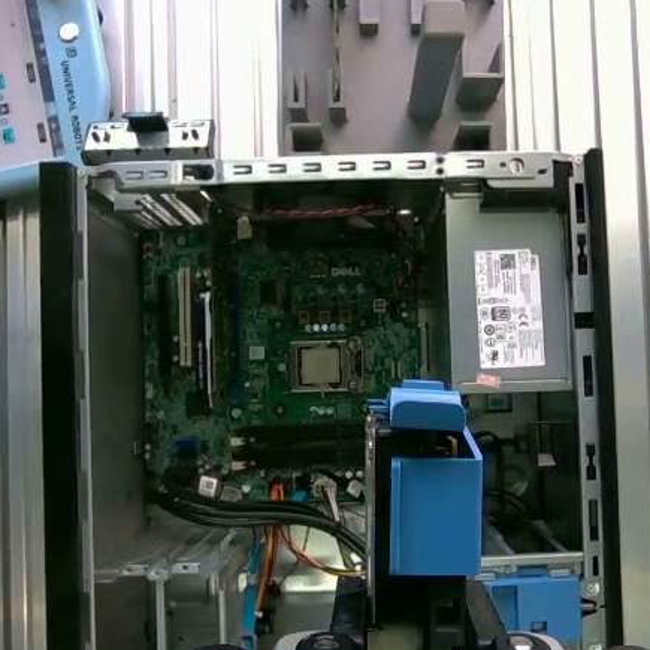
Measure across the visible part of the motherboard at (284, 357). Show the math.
True span ≈ 24.3 cm
Endpoints: (145, 360), (420, 356)
Span in pixels = √((420 - 145)² + (360 - 356)²) = 275 px
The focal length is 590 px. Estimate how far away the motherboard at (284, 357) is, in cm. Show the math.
Depth = focal length × true span / span in pixels = 590 × 24.3 / 275 = 52.1 cm
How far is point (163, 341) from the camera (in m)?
0.519
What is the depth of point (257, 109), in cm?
54.5
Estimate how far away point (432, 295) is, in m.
0.485
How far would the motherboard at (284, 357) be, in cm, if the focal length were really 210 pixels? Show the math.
Depth = focal length × true span / span in pixels = 210 × 24.3 / 275 = 18.6 cm
